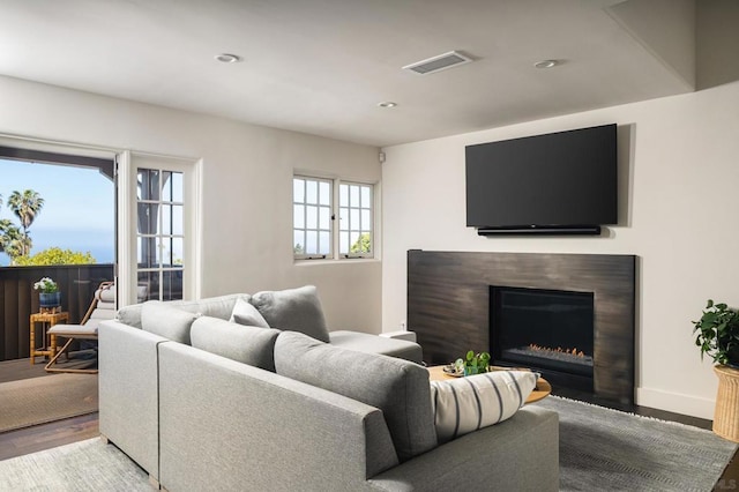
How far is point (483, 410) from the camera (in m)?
1.738
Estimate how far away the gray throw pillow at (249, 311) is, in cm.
329.6
